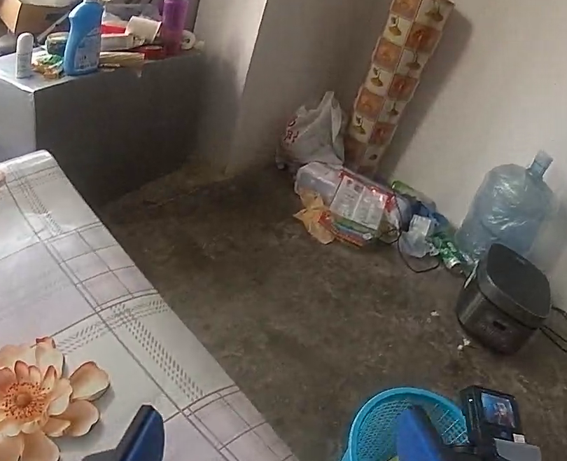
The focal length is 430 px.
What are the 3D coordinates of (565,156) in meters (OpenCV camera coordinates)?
(0.946, -0.295, 1.227)

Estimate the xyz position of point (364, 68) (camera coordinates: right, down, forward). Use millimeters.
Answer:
(289, -598, 1475)

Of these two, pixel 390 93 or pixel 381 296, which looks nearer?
pixel 381 296

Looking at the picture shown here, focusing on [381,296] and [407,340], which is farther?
[381,296]

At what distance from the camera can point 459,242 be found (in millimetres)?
1377

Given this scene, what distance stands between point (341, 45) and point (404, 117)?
361mm

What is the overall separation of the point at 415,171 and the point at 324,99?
1.520 ft

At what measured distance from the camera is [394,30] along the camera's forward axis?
1.257 meters

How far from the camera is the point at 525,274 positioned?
3.566 feet

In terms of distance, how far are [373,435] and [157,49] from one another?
3.425 feet

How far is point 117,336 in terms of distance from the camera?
27.6cm

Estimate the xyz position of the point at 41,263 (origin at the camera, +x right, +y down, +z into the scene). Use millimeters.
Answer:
(-194, 19, 308)

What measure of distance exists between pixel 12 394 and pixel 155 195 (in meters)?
1.062

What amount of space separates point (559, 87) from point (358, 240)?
0.880m

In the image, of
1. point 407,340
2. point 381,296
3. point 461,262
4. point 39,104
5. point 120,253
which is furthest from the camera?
point 461,262

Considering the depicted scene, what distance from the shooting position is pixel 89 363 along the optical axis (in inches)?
9.86

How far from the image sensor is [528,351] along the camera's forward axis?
3.690ft

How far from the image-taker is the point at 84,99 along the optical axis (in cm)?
88.5

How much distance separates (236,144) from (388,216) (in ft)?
1.733

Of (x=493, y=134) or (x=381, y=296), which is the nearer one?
(x=381, y=296)

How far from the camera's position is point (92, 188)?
1.053 m

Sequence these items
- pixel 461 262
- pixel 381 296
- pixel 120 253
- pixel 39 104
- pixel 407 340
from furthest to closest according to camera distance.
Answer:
pixel 461 262 > pixel 381 296 > pixel 407 340 > pixel 39 104 > pixel 120 253

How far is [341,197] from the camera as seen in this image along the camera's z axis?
4.338 feet
